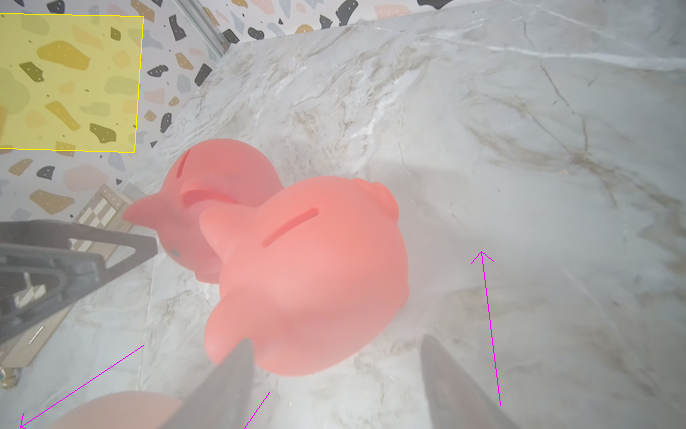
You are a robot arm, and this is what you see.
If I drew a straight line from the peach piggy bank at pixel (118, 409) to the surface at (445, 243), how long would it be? About 9.6 inches.
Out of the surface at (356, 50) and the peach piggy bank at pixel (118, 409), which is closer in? The peach piggy bank at pixel (118, 409).
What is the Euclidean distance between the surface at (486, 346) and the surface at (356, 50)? About 14.3 inches.
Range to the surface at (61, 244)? About 7.3 inches.
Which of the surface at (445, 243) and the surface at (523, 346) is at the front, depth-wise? The surface at (523, 346).
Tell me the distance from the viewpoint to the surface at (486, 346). About 5.8 inches.
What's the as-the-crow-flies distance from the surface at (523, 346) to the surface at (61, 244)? About 13.0 inches.
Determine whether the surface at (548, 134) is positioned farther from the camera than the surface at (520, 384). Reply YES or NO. YES.
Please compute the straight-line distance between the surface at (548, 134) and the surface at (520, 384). About 6.7 inches.
